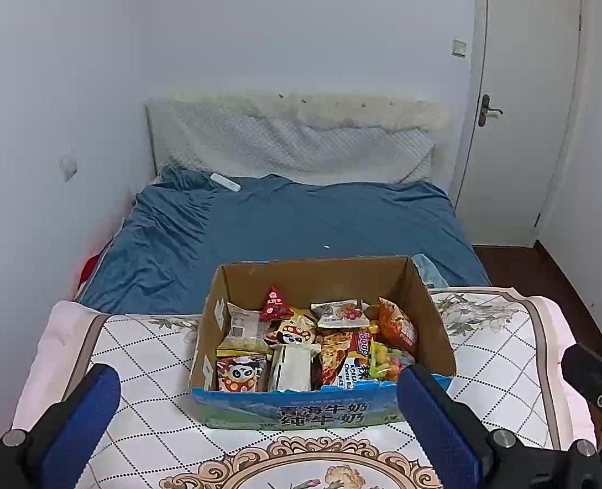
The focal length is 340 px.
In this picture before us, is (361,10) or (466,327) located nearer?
(466,327)

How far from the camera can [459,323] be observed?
53.0cm

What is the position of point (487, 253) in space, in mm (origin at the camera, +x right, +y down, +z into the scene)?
(1262, 42, 2057)

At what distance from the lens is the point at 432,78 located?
1.50 meters

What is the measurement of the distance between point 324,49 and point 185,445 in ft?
5.31

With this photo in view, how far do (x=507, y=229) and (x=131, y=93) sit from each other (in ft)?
7.83

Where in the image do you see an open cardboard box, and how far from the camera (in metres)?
(313, 275), 0.573 metres

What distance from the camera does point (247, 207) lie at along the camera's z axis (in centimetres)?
148.2

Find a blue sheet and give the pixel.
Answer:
(282, 222)

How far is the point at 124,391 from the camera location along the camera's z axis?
42.8 cm

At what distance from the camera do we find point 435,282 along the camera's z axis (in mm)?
999

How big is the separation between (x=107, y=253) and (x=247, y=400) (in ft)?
3.24

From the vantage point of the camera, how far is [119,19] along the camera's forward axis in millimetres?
1083

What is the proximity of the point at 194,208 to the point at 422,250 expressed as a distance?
3.190 feet

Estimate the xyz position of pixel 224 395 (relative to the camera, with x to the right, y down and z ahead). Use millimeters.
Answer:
(-85, 175, 361)

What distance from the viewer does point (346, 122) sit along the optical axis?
5.206ft

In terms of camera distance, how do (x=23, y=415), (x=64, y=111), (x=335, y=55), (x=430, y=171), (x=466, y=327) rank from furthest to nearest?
1. (x=430, y=171)
2. (x=335, y=55)
3. (x=64, y=111)
4. (x=466, y=327)
5. (x=23, y=415)

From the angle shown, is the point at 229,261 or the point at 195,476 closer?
the point at 195,476

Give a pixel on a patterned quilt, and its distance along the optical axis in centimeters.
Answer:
(144, 388), 43.9 centimeters

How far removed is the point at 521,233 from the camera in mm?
2077
